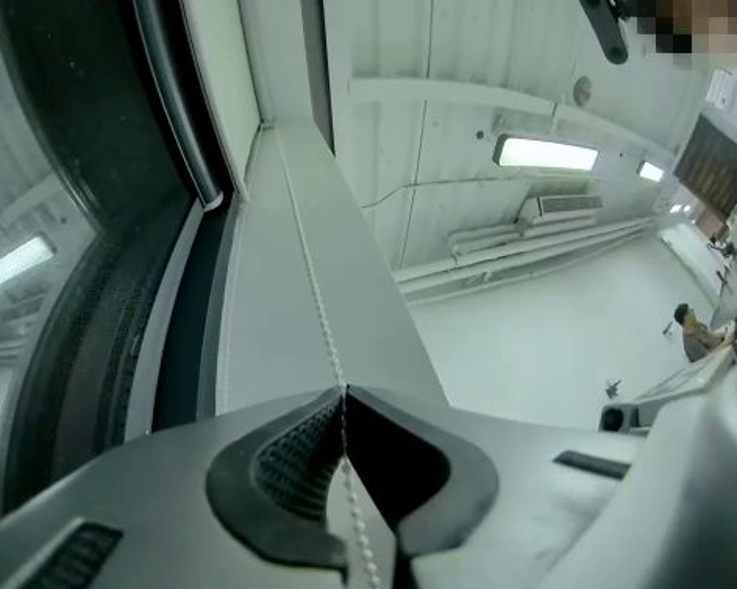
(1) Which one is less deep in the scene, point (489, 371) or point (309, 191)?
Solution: Point (309, 191)
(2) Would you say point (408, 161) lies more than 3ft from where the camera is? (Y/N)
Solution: Y
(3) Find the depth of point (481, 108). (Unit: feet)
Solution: 4.0ft
